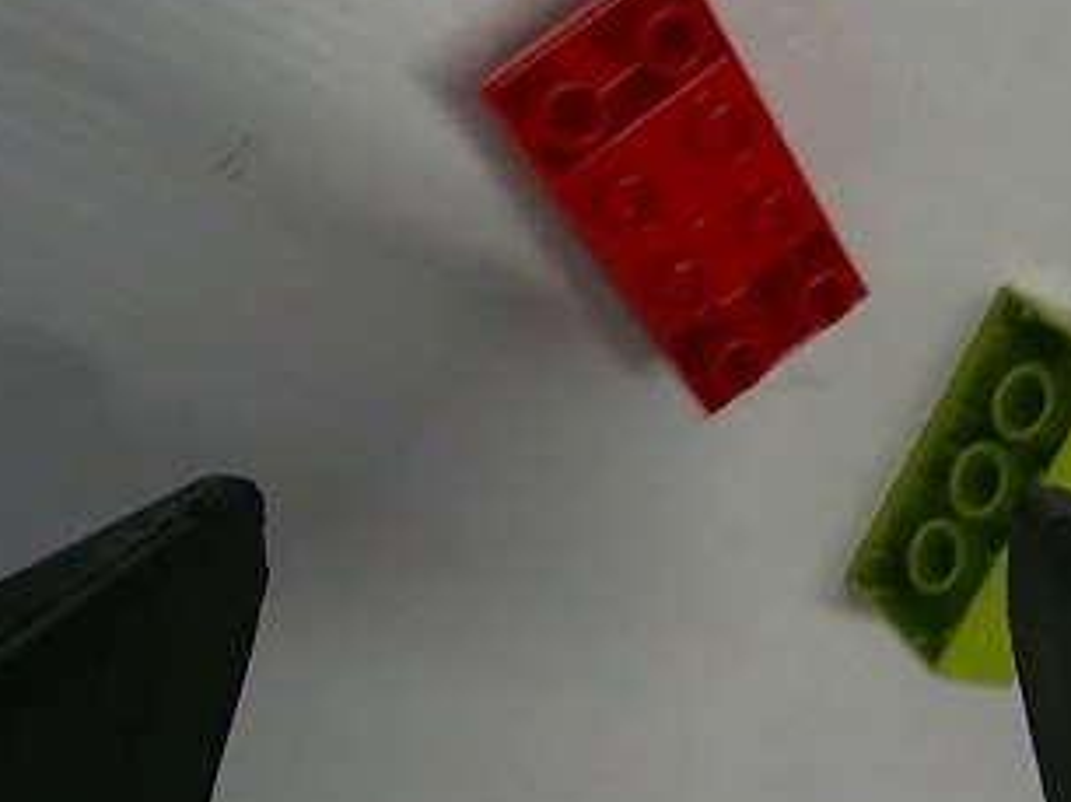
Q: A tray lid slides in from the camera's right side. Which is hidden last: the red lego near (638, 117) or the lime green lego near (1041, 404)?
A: the red lego
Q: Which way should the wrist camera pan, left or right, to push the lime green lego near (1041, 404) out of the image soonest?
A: left
